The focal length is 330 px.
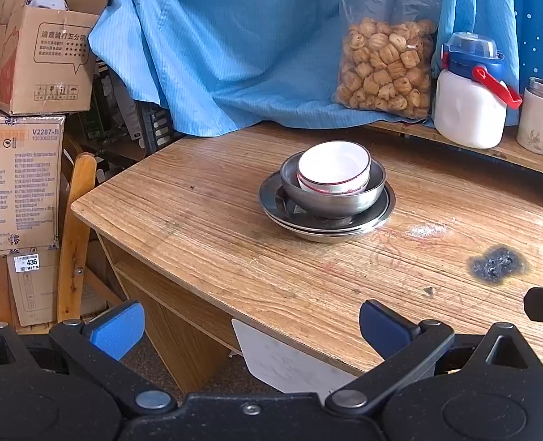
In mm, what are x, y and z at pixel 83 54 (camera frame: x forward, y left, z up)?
(493, 344, 310)

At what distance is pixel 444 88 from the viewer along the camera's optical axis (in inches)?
15.78

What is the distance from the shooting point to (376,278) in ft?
1.085

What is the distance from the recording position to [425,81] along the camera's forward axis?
455mm

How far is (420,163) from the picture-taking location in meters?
0.522

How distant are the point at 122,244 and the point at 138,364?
81.0 centimetres

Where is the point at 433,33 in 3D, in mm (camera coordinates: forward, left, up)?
(415, -255, 287)

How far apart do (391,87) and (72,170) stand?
0.580m

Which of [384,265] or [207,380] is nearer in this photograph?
[384,265]

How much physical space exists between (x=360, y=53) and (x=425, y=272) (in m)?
0.346

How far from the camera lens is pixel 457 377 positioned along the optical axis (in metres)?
0.063

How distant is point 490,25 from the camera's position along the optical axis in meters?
0.352

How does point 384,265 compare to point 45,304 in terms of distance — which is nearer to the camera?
point 384,265

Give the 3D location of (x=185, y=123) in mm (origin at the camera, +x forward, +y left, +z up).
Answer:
(620, 166, 190)

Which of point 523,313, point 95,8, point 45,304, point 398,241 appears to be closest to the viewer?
point 523,313

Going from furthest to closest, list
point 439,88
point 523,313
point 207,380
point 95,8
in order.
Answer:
1. point 207,380
2. point 95,8
3. point 439,88
4. point 523,313

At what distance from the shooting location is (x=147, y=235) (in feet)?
1.344

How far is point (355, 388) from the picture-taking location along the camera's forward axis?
6.4 centimetres

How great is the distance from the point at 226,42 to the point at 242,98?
12.1 cm

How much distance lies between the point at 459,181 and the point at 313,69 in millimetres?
339

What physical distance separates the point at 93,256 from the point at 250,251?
51.0 cm

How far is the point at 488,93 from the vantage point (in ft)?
1.156

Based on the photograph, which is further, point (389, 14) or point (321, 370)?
point (389, 14)
